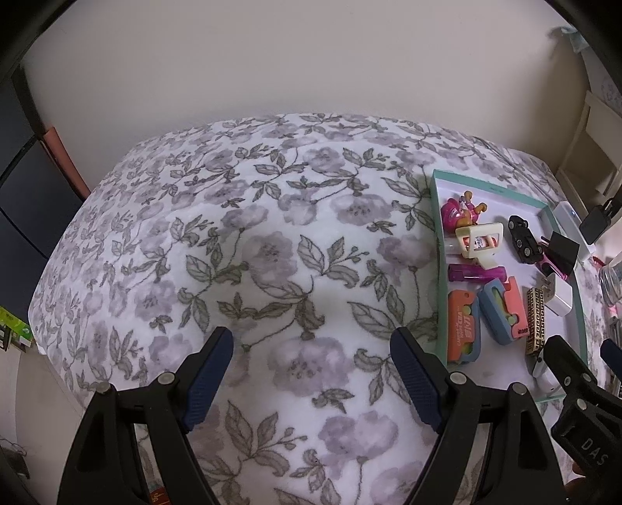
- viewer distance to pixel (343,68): 37.1 cm.
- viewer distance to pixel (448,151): 34.7 cm.
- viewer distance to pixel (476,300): 18.9 cm.
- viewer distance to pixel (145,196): 38.7 cm.
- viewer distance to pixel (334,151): 36.6 cm.
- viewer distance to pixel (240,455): 15.9 cm.
